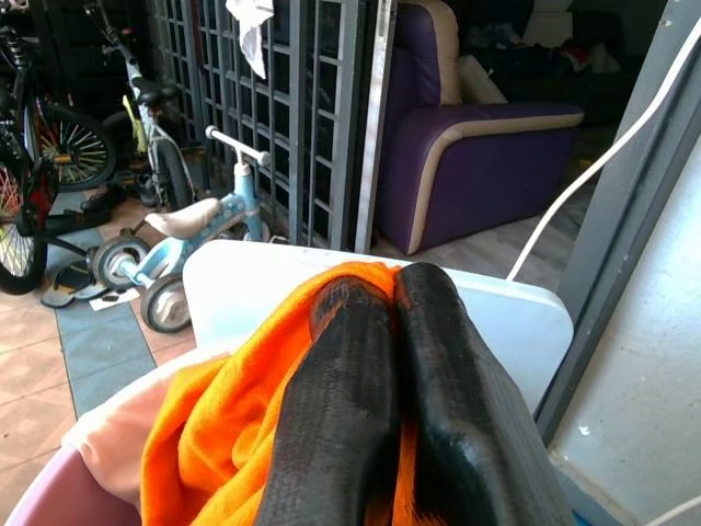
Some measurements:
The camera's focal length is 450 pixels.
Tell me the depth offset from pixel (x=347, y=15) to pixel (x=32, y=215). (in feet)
By about 0.8 ft.
